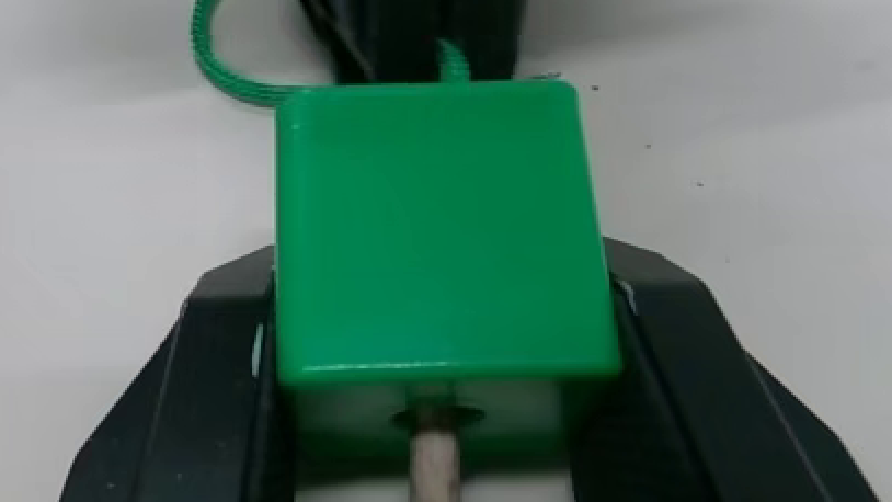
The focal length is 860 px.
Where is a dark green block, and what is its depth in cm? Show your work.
Location: (441, 235)
Edges: (276, 277), (602, 266)
Size in pixels = √((602 - 276)² + (277 - 266)²) = 326 px
True size ≈ 2.8 cm
Depth = focal length × true size / size in pixels = 860 × 2.8 / 326 = 7.4 cm
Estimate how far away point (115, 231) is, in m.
0.105
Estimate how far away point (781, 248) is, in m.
0.103
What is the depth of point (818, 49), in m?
0.121
